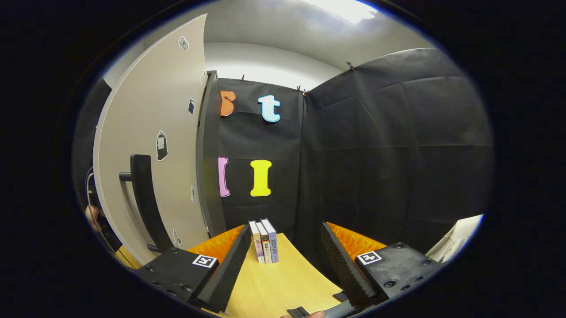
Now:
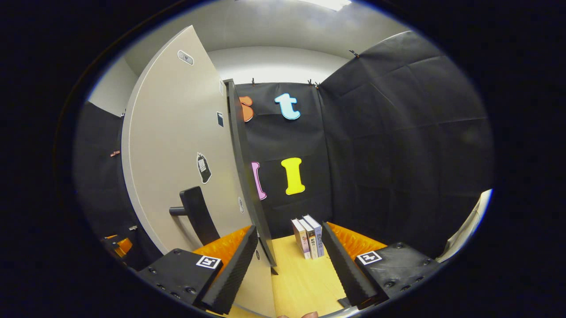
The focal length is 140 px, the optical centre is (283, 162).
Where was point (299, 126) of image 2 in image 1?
[276, 129]
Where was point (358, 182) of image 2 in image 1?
[325, 193]
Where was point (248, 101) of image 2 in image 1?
[231, 96]
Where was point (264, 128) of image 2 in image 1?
[240, 125]
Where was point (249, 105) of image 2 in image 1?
[232, 100]
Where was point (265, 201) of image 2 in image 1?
[228, 198]
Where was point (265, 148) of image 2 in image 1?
[237, 146]
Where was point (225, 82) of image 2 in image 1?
[208, 73]
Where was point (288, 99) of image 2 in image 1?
[271, 101]
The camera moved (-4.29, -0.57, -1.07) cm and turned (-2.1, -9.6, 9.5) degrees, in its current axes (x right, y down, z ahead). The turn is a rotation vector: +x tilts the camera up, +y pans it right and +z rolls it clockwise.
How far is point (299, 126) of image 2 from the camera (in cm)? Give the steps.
Same point in image 1: (276, 129)
Lens distortion: too large to triangulate
Depth ≈ 92.9 cm
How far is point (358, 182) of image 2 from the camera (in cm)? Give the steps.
Same point in image 1: (325, 193)
Lens distortion: too large to triangulate
Depth ≈ 70.6 cm
